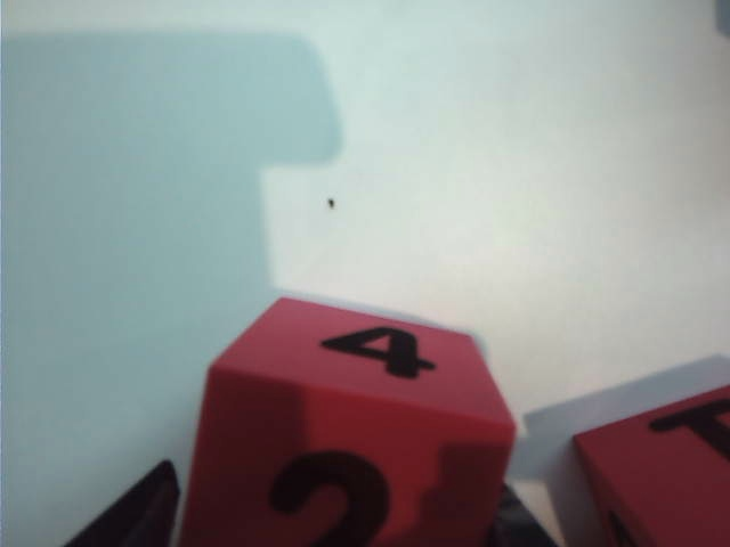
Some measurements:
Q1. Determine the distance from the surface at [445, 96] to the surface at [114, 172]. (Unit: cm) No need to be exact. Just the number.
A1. 8

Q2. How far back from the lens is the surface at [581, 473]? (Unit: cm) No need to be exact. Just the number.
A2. 14

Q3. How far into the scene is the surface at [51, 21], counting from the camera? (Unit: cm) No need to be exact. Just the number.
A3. 12

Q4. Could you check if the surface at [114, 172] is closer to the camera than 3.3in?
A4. No

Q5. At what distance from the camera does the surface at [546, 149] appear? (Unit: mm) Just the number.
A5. 125

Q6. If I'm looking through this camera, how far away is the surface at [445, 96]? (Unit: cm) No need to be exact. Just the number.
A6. 12

